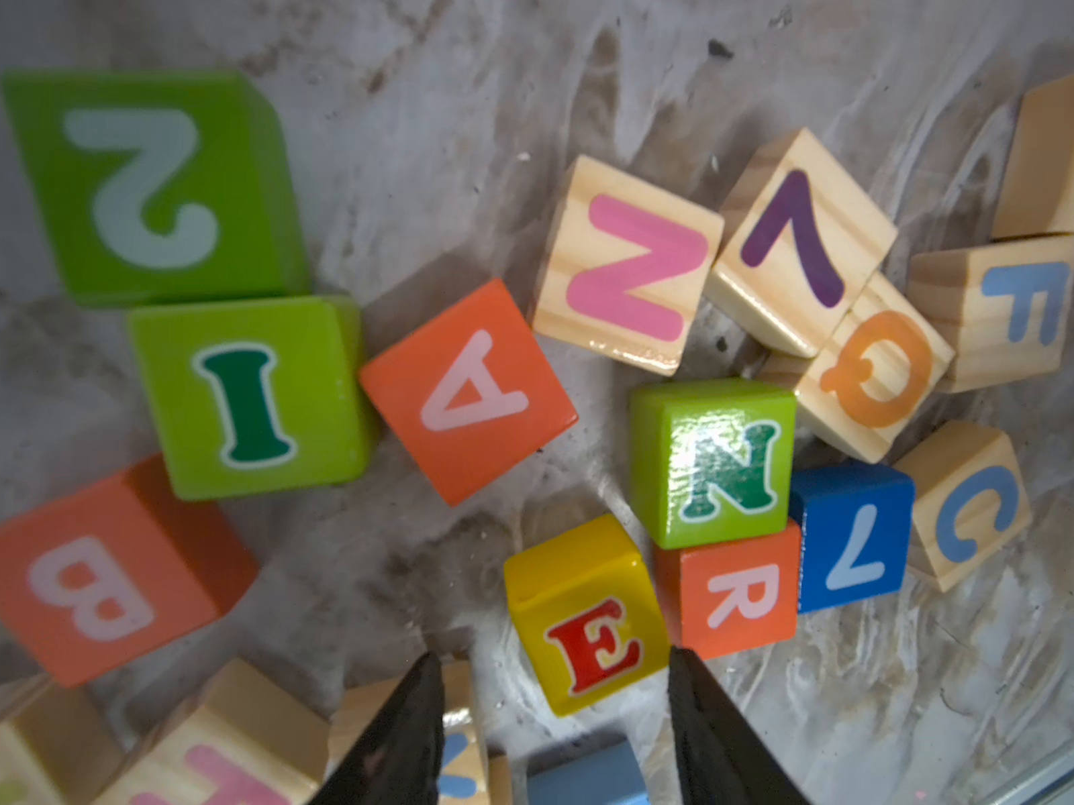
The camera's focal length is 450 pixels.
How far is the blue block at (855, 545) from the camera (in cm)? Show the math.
Physical span ≈ 3.2 cm
Edges: (848, 464), (861, 599)
Apparent span = √((861 - 848)² + (599 - 464)²) = 136 px
Distance = focal length · physical span / apparent span = 450 · 3.2 / 136 = 10.6 cm
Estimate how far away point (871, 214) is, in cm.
8.9
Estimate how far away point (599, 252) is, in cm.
8.1
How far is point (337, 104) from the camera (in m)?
0.080
